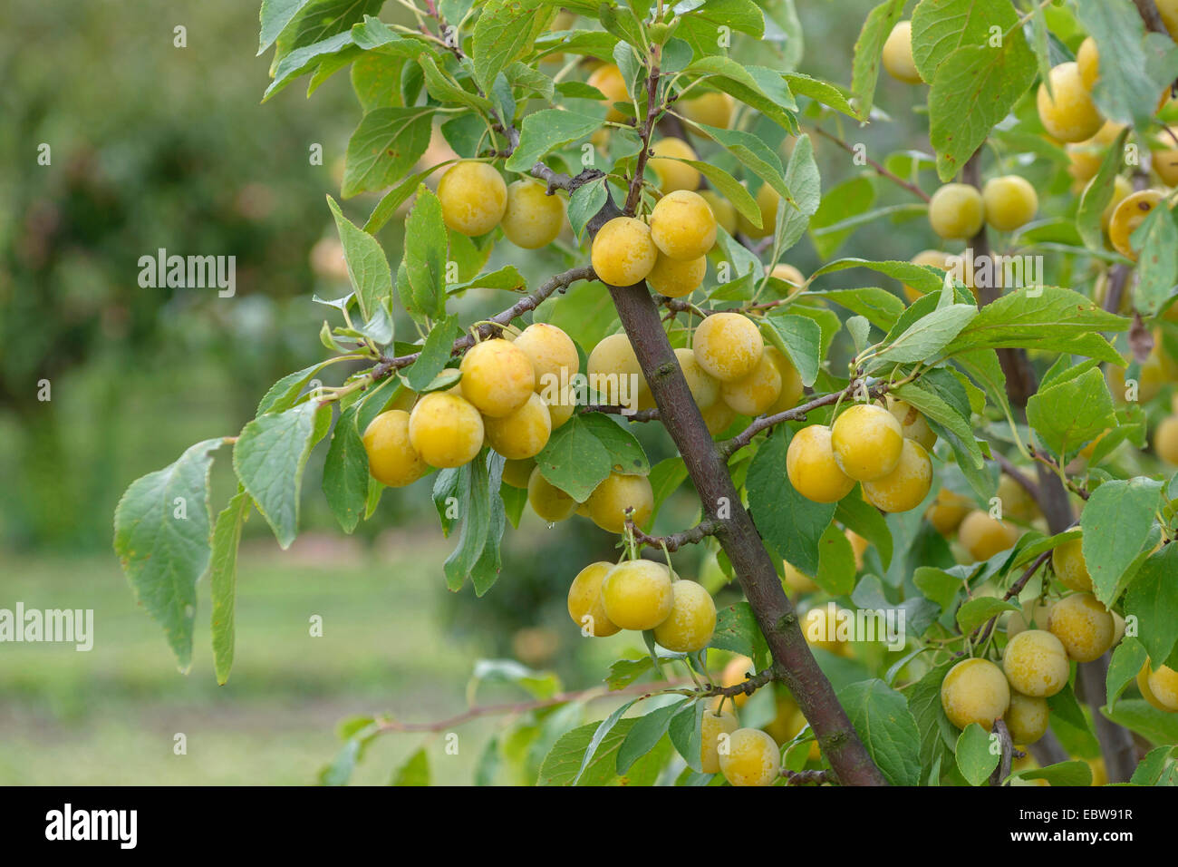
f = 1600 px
Can you tell whether the ripe yellow plum at (496, 377) is broader than 1 cm?
Answer: Yes.
Not the pixel distance, the real one: how far is the green leaf at (168, 540) from the ripe yellow plum at (496, 377)? In centimeters, please.
Answer: 13.8 cm.
What does the brown branch at (738, 533) measure across? In centimeters, please.
Answer: 1.7 cm.
Teleop here, how wide is the green leaf at (168, 540) so I can set the jaws? In centimeters, please.
Answer: 3.6 cm.
